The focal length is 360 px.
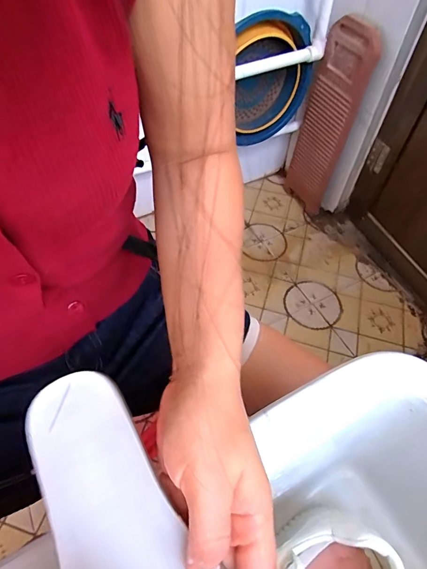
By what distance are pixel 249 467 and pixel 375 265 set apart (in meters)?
1.202

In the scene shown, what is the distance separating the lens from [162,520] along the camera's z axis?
20.1 cm

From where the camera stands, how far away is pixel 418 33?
0.904m

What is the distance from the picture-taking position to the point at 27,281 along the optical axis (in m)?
0.246

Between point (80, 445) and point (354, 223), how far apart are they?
132.3cm

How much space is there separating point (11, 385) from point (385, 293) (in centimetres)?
113.3

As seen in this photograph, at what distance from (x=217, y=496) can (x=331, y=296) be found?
106.0cm

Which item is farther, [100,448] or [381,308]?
[381,308]

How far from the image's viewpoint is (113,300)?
368 mm

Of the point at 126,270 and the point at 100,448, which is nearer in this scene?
the point at 100,448

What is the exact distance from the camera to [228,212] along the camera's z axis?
29.0 cm

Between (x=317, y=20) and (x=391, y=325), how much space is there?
3.016 feet

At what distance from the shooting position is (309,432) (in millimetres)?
359

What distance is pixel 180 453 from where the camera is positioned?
0.187 meters

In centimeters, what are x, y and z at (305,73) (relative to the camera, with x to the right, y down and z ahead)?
(29.0, -66.2, 112.8)

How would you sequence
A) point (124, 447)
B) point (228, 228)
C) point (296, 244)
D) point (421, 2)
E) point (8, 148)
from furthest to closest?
1. point (296, 244)
2. point (421, 2)
3. point (228, 228)
4. point (124, 447)
5. point (8, 148)

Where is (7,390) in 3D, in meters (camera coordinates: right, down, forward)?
(-0.205, 0.106, 0.359)

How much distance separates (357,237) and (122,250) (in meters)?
1.156

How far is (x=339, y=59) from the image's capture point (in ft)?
3.446

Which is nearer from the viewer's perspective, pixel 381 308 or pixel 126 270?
pixel 126 270

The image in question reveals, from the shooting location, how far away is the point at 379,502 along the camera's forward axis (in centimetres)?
37.6

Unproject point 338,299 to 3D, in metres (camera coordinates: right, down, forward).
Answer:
(0.402, 0.049, 1.160)

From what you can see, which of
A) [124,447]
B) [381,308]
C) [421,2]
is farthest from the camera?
[381,308]
